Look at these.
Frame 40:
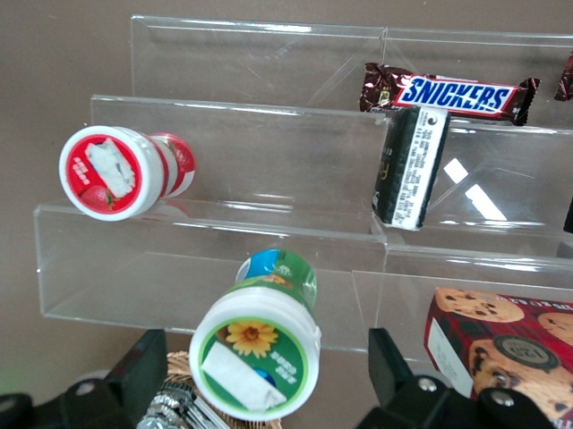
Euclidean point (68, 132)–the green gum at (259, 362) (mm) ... 354
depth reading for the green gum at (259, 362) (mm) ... 139
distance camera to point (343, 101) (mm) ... 338
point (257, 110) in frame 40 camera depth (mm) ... 324
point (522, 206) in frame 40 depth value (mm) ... 327
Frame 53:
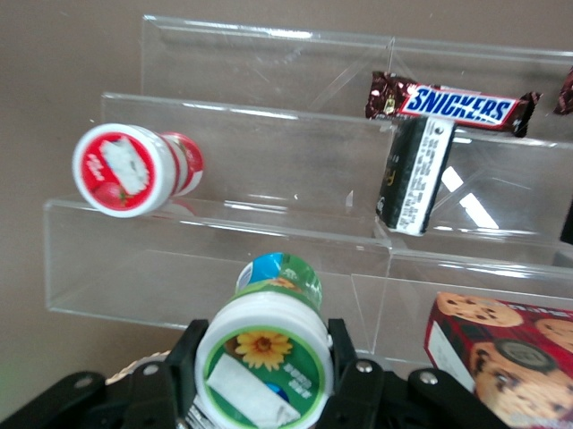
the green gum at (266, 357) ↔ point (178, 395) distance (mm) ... 32
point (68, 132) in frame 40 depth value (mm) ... 367
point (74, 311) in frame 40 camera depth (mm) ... 236
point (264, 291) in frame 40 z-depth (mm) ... 151
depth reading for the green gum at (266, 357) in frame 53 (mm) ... 127
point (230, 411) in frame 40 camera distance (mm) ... 144
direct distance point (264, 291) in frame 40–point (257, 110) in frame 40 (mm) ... 219
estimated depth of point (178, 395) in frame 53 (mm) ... 111
